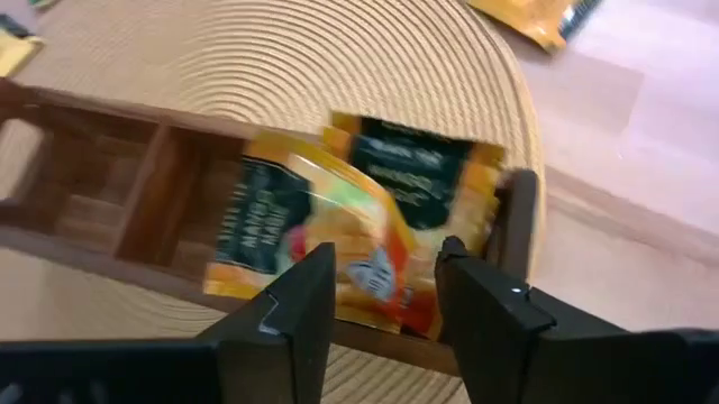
**Question:** Estimate the position of the orange tea packet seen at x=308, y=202 with respect to the gripper's fingertips: three numbers x, y, z in centimetres, camera axes x right, y down, z forward.
**Answer:** -2.7, -1.8, 1.1

